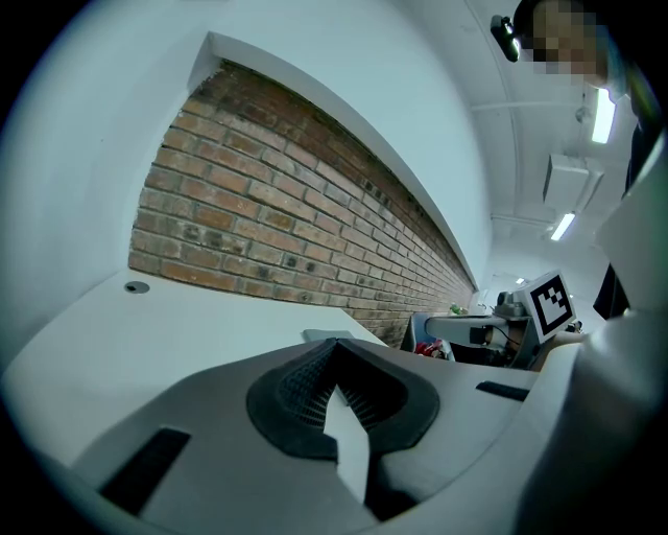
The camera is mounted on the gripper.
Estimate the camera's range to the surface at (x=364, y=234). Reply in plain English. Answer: The z-distance from the camera to the surface at (x=364, y=234) is 0.706 m.
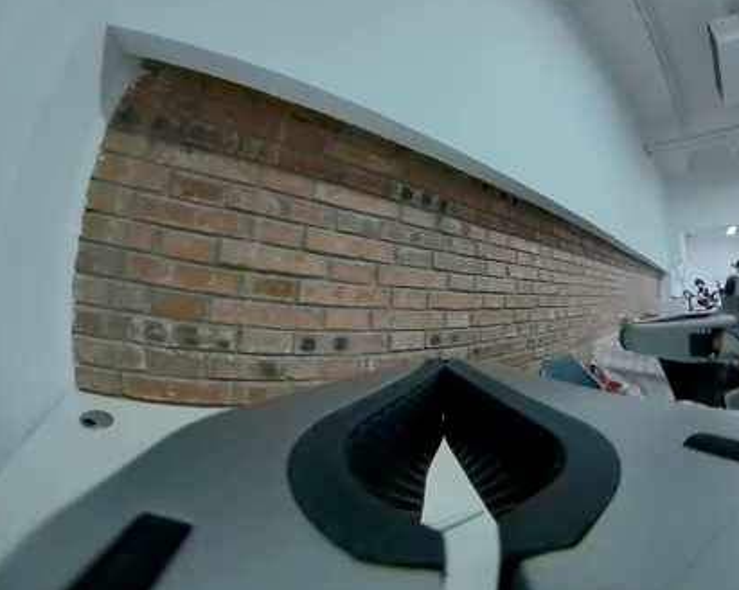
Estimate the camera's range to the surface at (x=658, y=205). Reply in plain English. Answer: The z-distance from the camera to the surface at (x=658, y=205) is 2.171 m.
